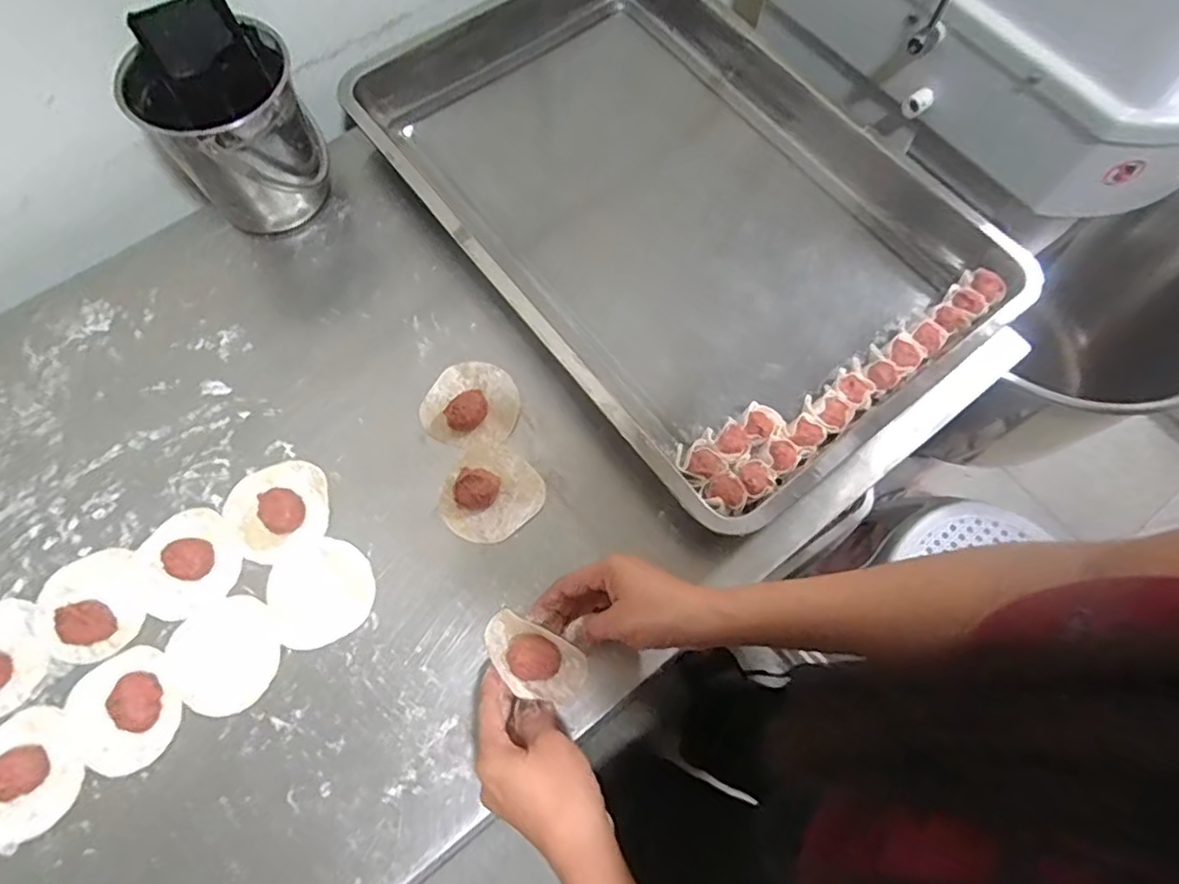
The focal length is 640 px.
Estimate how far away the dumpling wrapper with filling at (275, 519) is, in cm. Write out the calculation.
Edges: (231, 528), (326, 477)
True size: about 8.7 cm
Apparent size = sqrt((326 - 231)^2 + (528 - 477)^2) = 108 px
Distance from the camera = focal length * true size / apparent size = 640 * 8.7 / 108 = 51.6 cm
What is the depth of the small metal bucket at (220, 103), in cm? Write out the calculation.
Edges: (132, 11), (317, 213)
True size: about 24.7 cm
Apparent size = sqrt((317 - 132)^2 + (213 - 11)^2) = 274 px
Distance from the camera = focal length * true size / apparent size = 640 * 24.7 / 274 = 57.7 cm
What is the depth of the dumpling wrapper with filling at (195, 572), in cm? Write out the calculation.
Edges: (142, 591), (238, 537)
True size: about 8.6 cm
Apparent size = sqrt((238 - 142)^2 + (591 - 537)^2) = 110 px
Distance from the camera = focal length * true size / apparent size = 640 * 8.6 / 110 = 50.0 cm
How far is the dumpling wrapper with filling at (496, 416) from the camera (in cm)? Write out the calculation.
Edges: (419, 407), (521, 407)
True size: about 8.8 cm
Apparent size = 521 - 419 = 102 px
Distance from the camera = focal length * true size / apparent size = 640 * 8.8 / 102 = 55.2 cm
